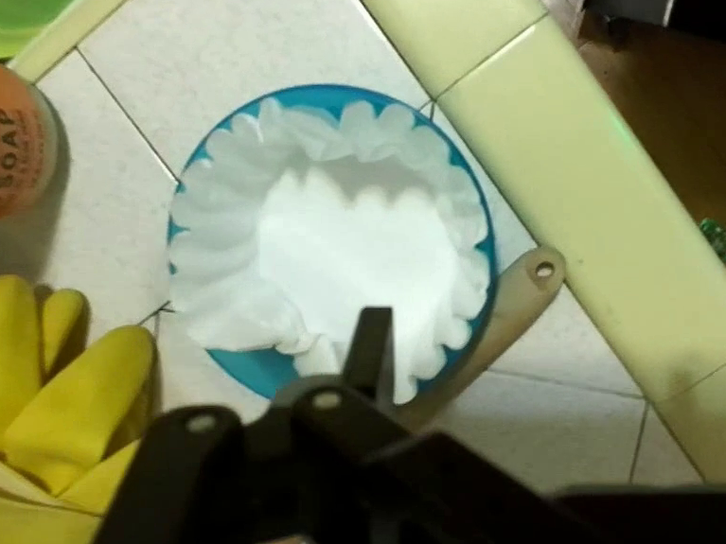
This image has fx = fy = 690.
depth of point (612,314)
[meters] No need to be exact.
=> 0.27 meters
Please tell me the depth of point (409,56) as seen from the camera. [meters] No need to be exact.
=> 0.27 meters
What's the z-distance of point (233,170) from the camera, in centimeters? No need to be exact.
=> 26 centimeters
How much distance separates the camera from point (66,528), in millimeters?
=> 300 millimeters
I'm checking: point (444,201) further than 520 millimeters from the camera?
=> nope
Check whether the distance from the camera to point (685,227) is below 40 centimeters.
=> yep
